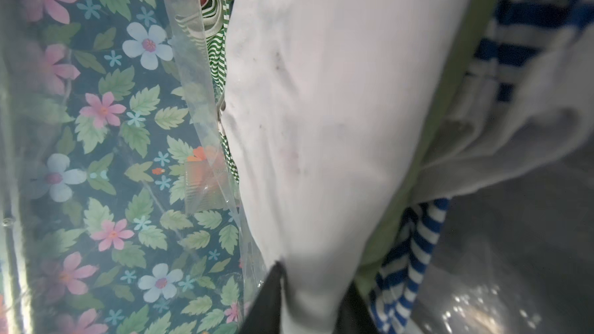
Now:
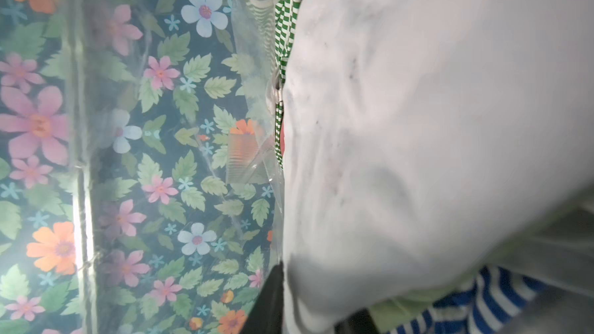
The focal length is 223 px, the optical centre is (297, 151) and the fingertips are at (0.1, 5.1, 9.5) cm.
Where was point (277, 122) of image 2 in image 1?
[224, 143]
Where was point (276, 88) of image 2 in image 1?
[222, 110]
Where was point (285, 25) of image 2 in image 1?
[222, 54]
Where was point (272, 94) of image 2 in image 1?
[219, 116]
